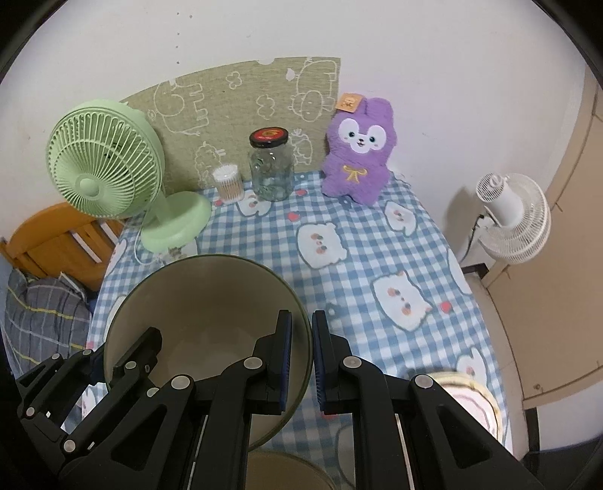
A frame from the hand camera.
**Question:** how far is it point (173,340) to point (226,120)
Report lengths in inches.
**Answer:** The distance is about 16.6 in.

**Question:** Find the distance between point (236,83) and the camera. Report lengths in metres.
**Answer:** It's about 0.332 m away.

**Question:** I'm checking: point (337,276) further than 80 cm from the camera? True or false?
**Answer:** False

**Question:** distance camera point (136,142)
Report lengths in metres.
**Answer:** Depth: 0.207 m.

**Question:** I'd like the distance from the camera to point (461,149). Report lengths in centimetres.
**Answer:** 48.9 cm or so.

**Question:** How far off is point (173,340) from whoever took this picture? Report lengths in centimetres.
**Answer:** Somewhere near 14.5 cm.

